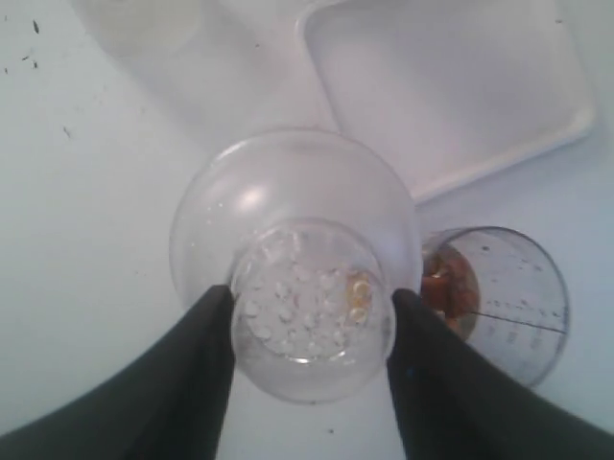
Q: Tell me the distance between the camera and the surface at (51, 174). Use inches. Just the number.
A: 13.3
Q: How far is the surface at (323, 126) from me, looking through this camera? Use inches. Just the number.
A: 15.0
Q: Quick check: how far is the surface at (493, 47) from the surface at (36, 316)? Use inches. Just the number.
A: 16.4
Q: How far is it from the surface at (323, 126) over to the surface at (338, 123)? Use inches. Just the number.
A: 0.5
